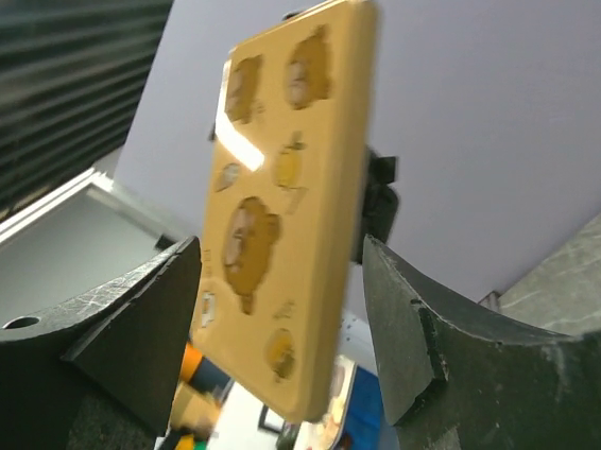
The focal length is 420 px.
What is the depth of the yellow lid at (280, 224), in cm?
19.7
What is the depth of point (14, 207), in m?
2.916
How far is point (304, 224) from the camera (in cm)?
18.1
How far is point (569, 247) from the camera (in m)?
0.752
